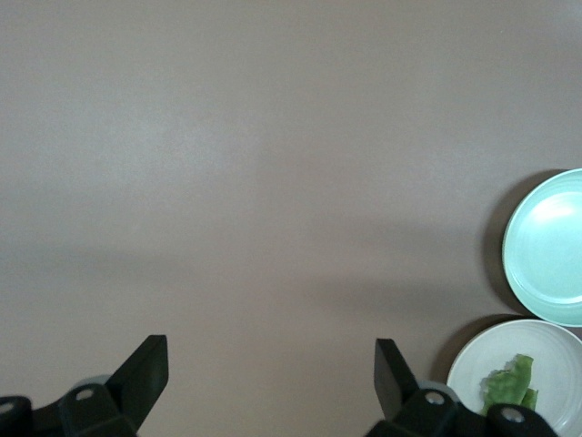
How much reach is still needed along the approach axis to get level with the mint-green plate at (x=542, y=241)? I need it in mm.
284mm
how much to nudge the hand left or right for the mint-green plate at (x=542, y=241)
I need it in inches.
right: 12.9in
